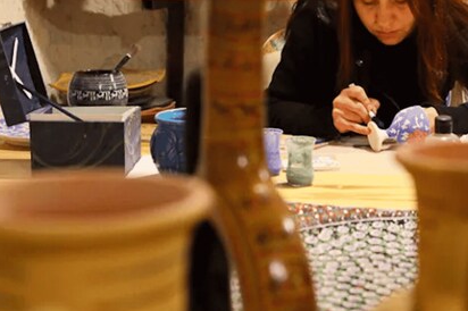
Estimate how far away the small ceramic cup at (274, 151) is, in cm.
172.2
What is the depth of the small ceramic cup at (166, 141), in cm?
152.2
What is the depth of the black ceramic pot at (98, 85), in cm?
188.1
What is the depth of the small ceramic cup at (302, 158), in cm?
164.9
